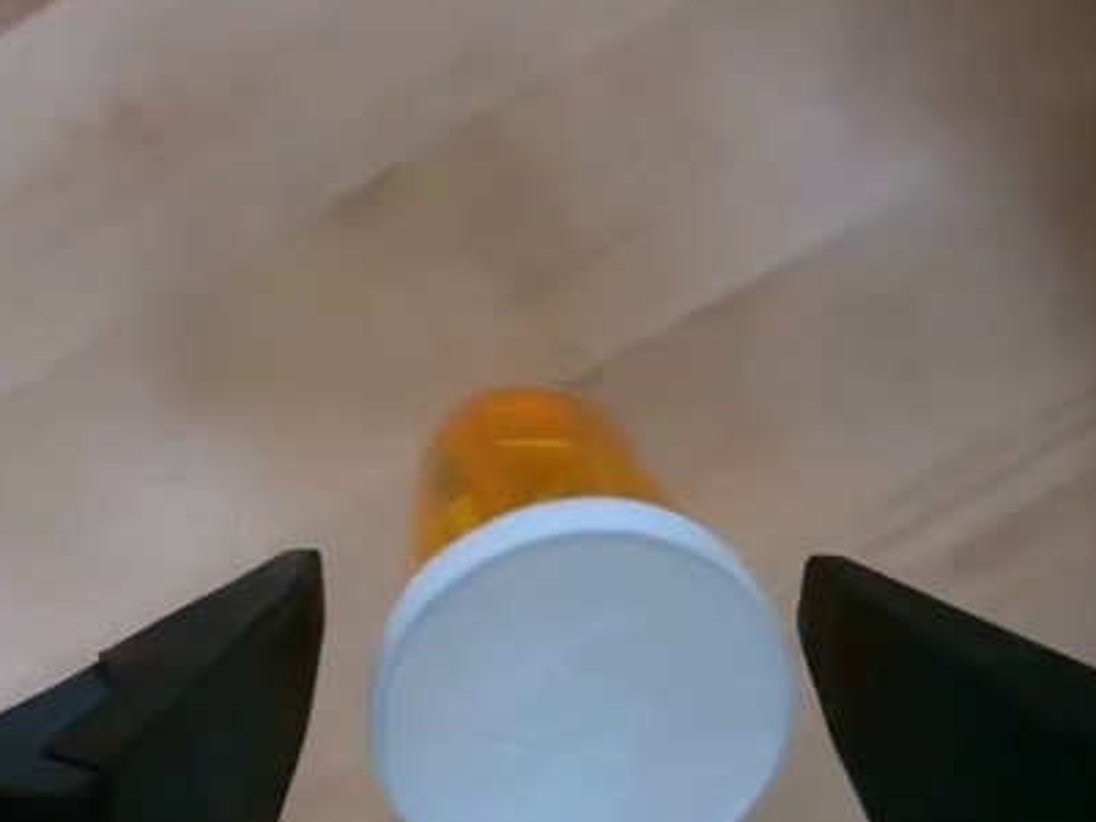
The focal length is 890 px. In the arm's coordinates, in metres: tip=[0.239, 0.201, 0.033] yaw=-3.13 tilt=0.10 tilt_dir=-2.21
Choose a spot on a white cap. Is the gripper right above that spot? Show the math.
White cap: at (576, 680)
Where the gripper would land: (581, 597)
Offset right in the picture ≈ -0.003 m
Offset up in the picture ≈ 0.001 m
Picture right, in the arm's axes = (cos(yaw), sin(yaw)) = (cos(-3.13), sin(-3.13)) = (-1.000, -0.012)
Picture up, in the arm's axes = (-sin(yaw), cos(yaw)) = (0.012, -1.000)
Move = offset right × picture right + offset up × picture up = -0.003 × (-1.000, -0.012) + 0.001 × (0.012, -1.000) = (0.003, -0.001) m
Target = tip + move = (0.239, 0.201) + (0.003, -0.001) = (0.242, 0.200) m
Length of the move = √(0.003² + (-0.001)²) = 0.003 m
Lined up (within 0.02 m)? 0.003 < 0.02, so yes
